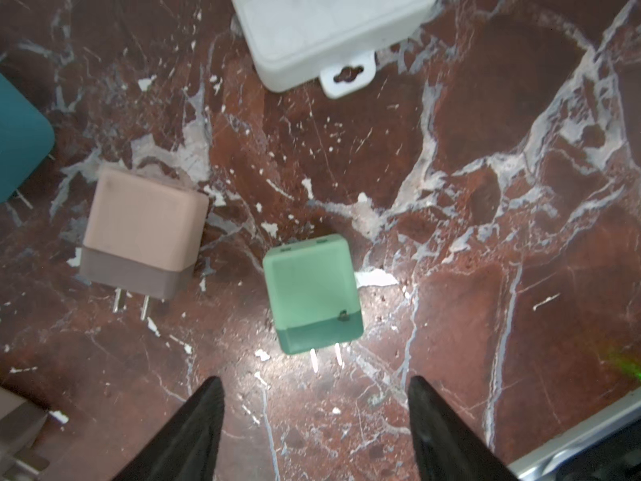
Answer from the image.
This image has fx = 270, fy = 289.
Input: Is a rightward sweep from the image centre the one that risks meeting the pink plug at pixel (143, 233)?
Output: no
Input: After rotating the image 180 degrees, does the mint-green plug at pixel (313, 294) appear to the left of the pink plug at pixel (143, 233)?
Output: yes
